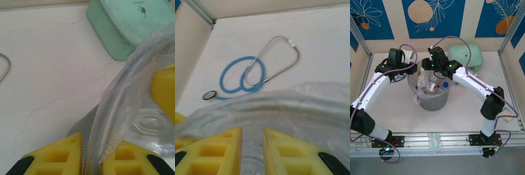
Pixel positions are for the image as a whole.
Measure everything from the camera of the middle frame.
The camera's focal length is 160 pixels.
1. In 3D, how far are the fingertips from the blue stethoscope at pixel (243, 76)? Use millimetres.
Approximately 374 mm.
